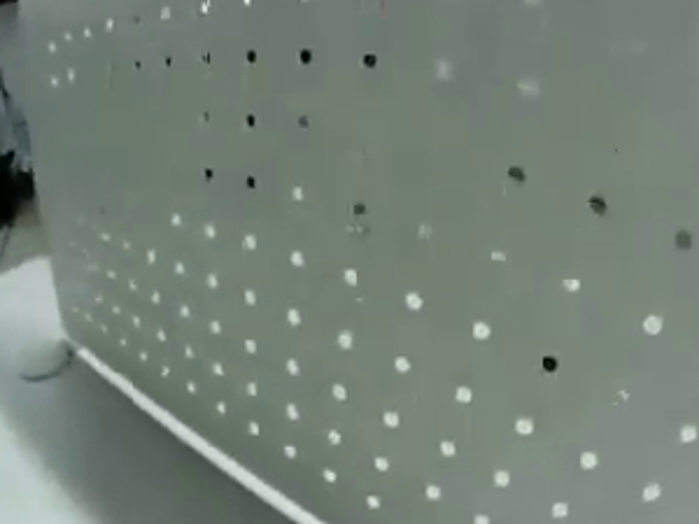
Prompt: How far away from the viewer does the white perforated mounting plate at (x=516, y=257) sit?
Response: 0.143 m

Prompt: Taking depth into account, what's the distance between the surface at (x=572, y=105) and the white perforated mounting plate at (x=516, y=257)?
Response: 0.049 m

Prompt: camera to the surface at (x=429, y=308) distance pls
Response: 0.166 m

